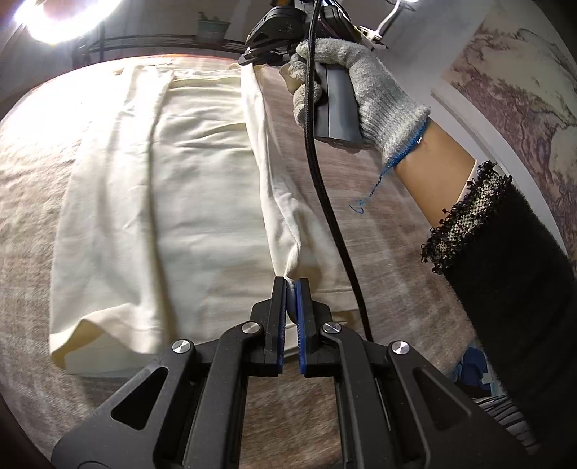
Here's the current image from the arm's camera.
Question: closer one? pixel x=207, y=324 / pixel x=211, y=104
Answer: Pixel x=207, y=324

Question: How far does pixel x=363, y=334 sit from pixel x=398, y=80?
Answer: Around 62.8 in

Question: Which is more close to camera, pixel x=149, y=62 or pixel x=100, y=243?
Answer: Pixel x=100, y=243

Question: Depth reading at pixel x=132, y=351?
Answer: Around 3.6 in

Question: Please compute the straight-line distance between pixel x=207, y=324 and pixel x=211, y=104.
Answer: Around 10.4 in

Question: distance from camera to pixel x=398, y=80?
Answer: Around 44.1 in

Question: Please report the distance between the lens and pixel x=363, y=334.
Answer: Around 6.4 in

